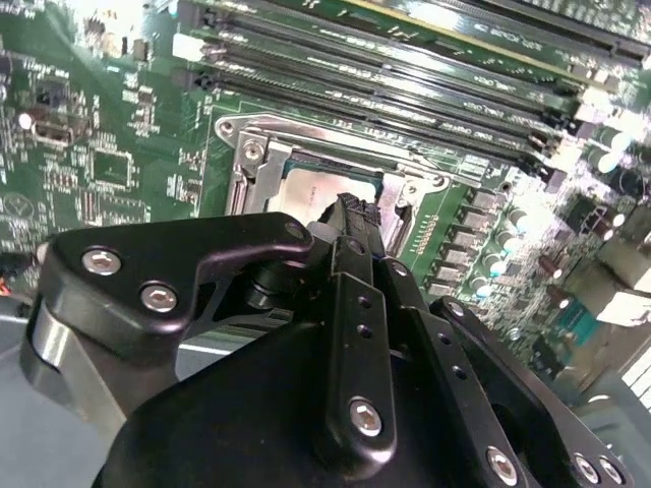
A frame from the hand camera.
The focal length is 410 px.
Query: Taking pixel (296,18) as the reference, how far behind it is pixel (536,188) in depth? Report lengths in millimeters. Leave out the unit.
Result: 43
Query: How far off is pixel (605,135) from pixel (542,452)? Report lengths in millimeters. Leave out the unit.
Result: 145
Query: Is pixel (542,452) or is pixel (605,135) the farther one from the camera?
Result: pixel (605,135)
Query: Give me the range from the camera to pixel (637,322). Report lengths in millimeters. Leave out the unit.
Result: 191
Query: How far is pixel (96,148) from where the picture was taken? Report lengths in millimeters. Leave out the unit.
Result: 167
